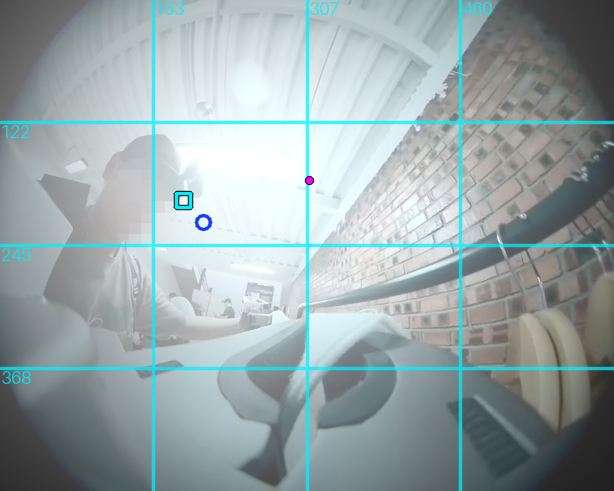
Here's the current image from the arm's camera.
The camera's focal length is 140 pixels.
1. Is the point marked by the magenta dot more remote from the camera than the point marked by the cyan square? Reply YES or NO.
NO
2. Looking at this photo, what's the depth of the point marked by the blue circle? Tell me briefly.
I'd say 2.5 meters.
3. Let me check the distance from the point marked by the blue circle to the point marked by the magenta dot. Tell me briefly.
Just about 2.3 meters.
